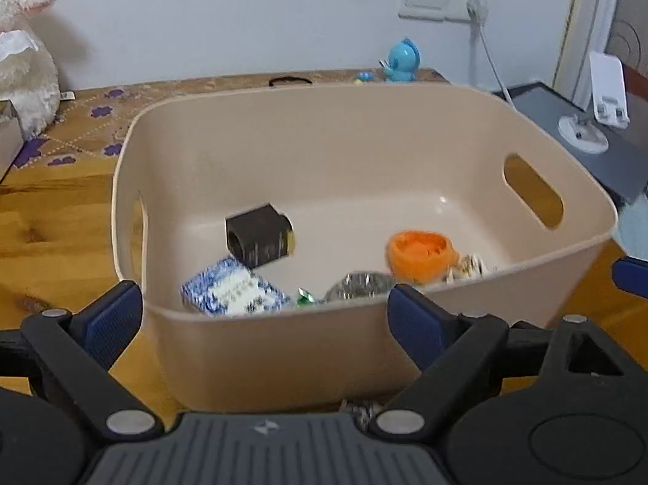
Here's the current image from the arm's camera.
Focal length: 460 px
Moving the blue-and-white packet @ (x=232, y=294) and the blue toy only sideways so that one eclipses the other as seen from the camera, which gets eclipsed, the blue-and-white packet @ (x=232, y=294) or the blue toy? the blue toy
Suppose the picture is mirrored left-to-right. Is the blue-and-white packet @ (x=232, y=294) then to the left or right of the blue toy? right
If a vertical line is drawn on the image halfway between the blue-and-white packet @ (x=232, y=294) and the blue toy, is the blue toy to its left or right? right
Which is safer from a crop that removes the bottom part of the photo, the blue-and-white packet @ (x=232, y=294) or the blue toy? the blue toy
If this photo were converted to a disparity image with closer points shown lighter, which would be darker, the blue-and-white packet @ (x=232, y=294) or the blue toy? the blue toy
